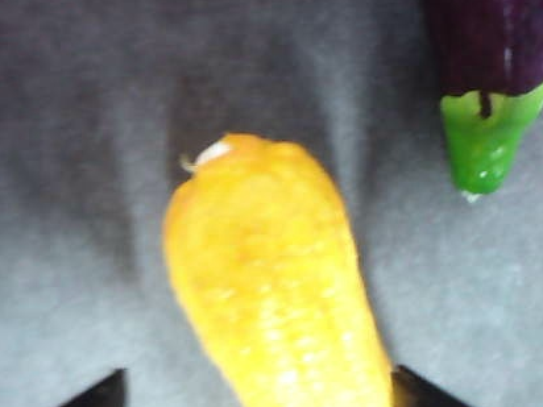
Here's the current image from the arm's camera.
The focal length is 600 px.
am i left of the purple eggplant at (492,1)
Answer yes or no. yes
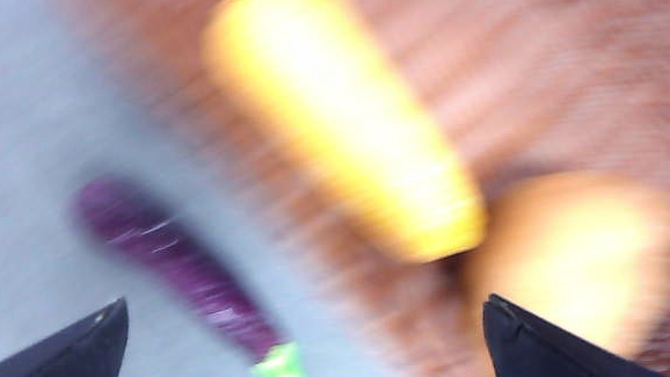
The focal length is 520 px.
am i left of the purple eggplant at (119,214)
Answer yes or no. no
